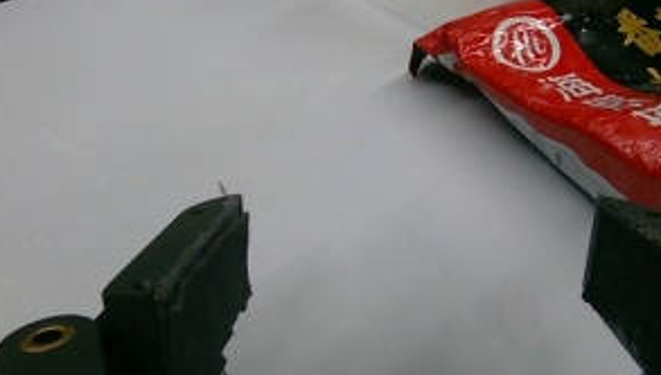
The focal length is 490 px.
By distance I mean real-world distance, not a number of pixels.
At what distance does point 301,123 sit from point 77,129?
104mm

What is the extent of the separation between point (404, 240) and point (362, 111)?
0.241ft

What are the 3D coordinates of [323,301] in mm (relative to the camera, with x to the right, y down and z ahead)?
(-2, 35, 151)

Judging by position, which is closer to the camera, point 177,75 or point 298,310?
point 298,310

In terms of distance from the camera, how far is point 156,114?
0.235 metres

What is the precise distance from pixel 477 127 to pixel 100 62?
0.205 m

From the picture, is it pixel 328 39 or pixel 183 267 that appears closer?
pixel 183 267

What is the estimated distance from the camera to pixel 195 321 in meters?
0.072

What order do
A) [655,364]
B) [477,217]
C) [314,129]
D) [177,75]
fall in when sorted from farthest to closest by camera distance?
[177,75] → [314,129] → [477,217] → [655,364]

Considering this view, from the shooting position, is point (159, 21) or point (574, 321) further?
point (159, 21)

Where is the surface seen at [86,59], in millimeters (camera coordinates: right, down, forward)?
(-132, -70, 280)

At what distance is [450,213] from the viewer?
0.168 metres

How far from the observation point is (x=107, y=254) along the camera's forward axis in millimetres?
178

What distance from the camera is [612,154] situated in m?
0.136

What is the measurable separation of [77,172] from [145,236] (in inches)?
2.15

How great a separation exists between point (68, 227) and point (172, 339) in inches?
5.76

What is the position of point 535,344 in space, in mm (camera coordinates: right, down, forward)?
(57, 44, 131)

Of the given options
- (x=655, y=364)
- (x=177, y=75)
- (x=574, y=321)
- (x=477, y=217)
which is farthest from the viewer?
(x=177, y=75)

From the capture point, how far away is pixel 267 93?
0.769ft

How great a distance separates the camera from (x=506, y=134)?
19.1cm

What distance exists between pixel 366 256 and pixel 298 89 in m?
0.103

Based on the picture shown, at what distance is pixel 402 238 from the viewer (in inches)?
6.44

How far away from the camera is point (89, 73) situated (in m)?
0.269
